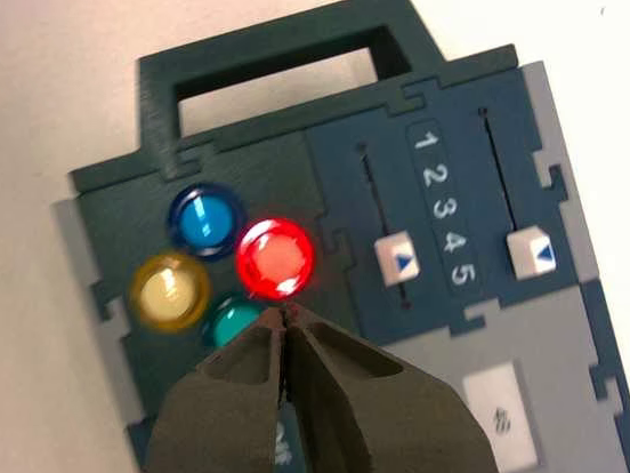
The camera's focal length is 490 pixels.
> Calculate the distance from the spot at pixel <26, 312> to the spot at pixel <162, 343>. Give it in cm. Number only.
12.9
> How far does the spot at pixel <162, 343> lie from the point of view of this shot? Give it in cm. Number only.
20.2
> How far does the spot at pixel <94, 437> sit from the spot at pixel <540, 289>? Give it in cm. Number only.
25.9
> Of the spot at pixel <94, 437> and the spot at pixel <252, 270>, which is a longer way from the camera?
spot at pixel <94, 437>
